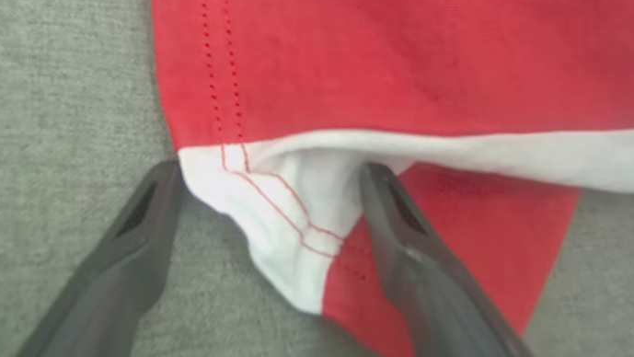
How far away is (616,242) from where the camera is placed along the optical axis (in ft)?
0.527

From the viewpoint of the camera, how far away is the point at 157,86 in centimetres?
10.1

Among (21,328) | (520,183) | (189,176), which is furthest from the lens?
(520,183)

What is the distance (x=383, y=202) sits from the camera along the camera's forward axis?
0.094m

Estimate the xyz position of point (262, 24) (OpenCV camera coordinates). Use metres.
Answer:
(-0.012, -0.033, 0.094)

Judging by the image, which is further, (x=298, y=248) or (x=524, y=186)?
(x=524, y=186)

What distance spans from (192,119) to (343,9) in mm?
40

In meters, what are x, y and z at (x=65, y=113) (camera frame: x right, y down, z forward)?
(-0.053, -0.014, 0.088)

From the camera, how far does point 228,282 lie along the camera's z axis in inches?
3.60

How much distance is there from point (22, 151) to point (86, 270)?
31 millimetres

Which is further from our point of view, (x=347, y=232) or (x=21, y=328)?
(x=347, y=232)

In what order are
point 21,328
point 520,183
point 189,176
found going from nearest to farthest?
point 21,328 < point 189,176 < point 520,183

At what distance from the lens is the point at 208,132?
0.309 ft

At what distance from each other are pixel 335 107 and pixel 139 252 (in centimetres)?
4.9

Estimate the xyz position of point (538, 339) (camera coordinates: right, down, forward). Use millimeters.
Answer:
(58, 42, 127)

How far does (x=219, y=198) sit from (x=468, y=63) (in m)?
0.060

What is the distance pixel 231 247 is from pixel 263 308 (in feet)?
0.046

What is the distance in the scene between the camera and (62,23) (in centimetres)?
9.6

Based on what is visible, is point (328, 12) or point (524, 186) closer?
point (328, 12)

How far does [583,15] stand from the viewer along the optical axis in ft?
0.344

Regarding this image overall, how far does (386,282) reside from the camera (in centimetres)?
9.1

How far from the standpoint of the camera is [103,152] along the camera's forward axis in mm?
89

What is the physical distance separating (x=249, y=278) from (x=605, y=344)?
109mm
